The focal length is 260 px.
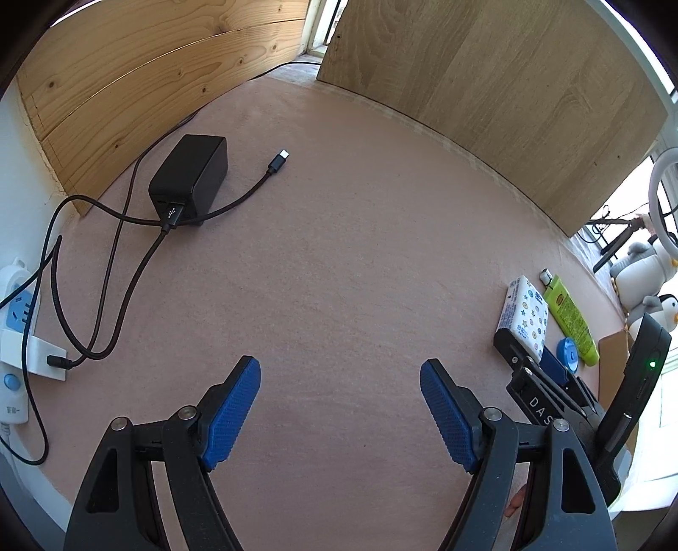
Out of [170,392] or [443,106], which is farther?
[443,106]

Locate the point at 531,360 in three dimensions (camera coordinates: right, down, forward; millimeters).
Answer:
(150, 56, 158)

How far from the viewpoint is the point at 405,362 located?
17.5cm

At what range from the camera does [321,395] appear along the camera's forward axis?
15.2 centimetres

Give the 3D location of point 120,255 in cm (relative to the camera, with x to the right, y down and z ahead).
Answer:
(-16.6, -2.5, 14.4)

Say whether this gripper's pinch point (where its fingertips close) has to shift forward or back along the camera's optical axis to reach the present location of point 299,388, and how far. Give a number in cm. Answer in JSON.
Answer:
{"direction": "forward", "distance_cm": 2.0}

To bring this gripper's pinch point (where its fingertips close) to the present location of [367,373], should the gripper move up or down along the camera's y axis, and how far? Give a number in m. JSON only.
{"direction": "down", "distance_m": 0.021}

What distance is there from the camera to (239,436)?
0.422ft

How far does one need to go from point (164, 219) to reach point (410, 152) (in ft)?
0.904

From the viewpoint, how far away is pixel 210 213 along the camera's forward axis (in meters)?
0.166

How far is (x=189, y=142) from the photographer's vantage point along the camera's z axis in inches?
5.92

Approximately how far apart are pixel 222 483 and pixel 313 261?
16.4 cm

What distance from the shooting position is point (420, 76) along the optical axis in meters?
0.270

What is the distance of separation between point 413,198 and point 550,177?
1.005ft

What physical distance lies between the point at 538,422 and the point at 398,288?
0.144 metres

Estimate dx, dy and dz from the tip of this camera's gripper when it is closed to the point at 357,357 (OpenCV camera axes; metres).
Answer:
(0.011, 0.011, 0.037)

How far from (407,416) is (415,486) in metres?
0.056

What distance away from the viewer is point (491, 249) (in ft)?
0.830

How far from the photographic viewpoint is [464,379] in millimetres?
183

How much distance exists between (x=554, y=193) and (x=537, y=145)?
0.098 m

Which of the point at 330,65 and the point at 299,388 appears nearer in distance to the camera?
the point at 299,388

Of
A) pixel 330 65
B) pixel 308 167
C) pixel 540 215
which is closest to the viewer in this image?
pixel 308 167

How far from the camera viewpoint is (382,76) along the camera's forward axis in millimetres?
286

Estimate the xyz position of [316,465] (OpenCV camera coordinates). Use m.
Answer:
(-0.015, 0.109, 0.133)

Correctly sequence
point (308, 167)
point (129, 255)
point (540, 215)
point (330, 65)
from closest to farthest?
1. point (129, 255)
2. point (308, 167)
3. point (330, 65)
4. point (540, 215)

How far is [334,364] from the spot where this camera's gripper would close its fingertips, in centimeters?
3.5

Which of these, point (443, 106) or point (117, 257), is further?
point (443, 106)
